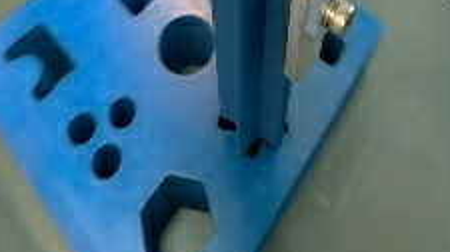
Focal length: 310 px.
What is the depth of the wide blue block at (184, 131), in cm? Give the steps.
Physical size ≈ 23.4 cm
Endpoints: (14, 14), (286, 201)
Size in the image = √((286 − 14)² + (201 − 14)²) = 330 px
Depth = focal length × physical size ÷ size in the image = 310 × 23.4 ÷ 330 = 22.0 cm
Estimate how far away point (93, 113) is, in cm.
20.9
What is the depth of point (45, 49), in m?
0.254
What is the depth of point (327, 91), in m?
0.220
